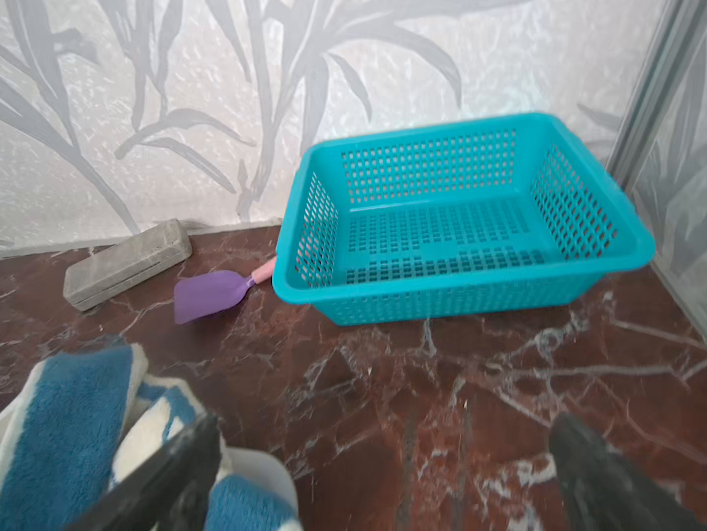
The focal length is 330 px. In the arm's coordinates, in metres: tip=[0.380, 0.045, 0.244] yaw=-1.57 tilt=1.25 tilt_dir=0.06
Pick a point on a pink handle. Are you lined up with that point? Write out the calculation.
Pink handle: pixel (263, 272)
Going straight down, the gripper lands at: (431, 530)
Gap right in the image ≈ -0.197 m
Gap up in the image ≈ 0.257 m
Image right, in the arm's axes = (cos(yaw), sin(yaw)) = (cos(-1.57), sin(-1.57)) = (0.001, -1.000)
Image up, in the arm's axes = (-sin(yaw), cos(yaw)) = (1.000, 0.001)
Move = gap right * image right + gap up * image up = -0.197 * (0.001, -1.000) + 0.257 * (1.000, 0.001) = (0.257, 0.197) m
New position = tip + move = (0.380, 0.045) + (0.257, 0.197) = (0.637, 0.242) m
Length of the move = sqrt(0.257^2 + 0.197^2) = 0.324 m
Lined up (within 0.02 m)? 0.324 >= 0.02, so no
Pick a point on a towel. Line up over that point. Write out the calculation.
Towel: pixel (93, 416)
Going straight down, the gripper lands at: (431, 530)
Gap right in the image ≈ -0.195 m
Gap up in the image ≈ 0.042 m
Image right, in the arm's axes = (cos(yaw), sin(yaw)) = (cos(-1.57), sin(-1.57)) = (0.001, -1.000)
Image up, in the arm's axes = (-sin(yaw), cos(yaw)) = (1.000, 0.001)
Move = gap right * image right + gap up * image up = -0.195 * (0.001, -1.000) + 0.042 * (1.000, 0.001) = (0.042, 0.195) m
New position = tip + move = (0.380, 0.045) + (0.042, 0.195) = (0.422, 0.240) m
Length of the move = sqrt(0.042^2 + 0.195^2) = 0.199 m
Already lined up (within 0.02 m)? 0.199 >= 0.02, so no
